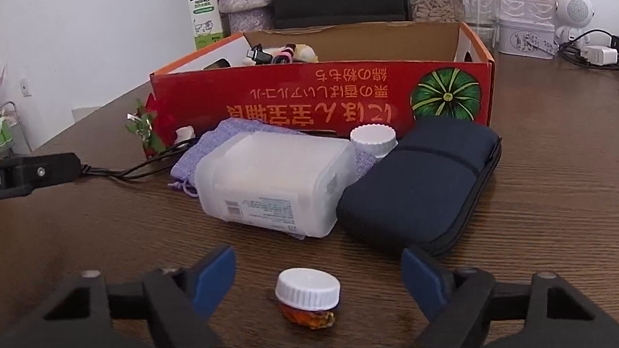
In the picture, is the red cardboard box at x=318, y=97 further left or further right than the navy case at x=422, y=188? Return JSON. -> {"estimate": "left"}
To end up at the navy case at x=422, y=188, should the small white-capped jar be nudged left or right? Return JSON. -> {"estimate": "right"}
For a robot that picked up the white plastic jug, which way would it carry it to reach the navy case at x=422, y=188, left or right in the frame? Return JSON. -> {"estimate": "right"}
The white plastic jug stays put; to reach it, must the red cardboard box at x=318, y=97 move farther from the camera or closer to it? Return JSON. -> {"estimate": "closer"}
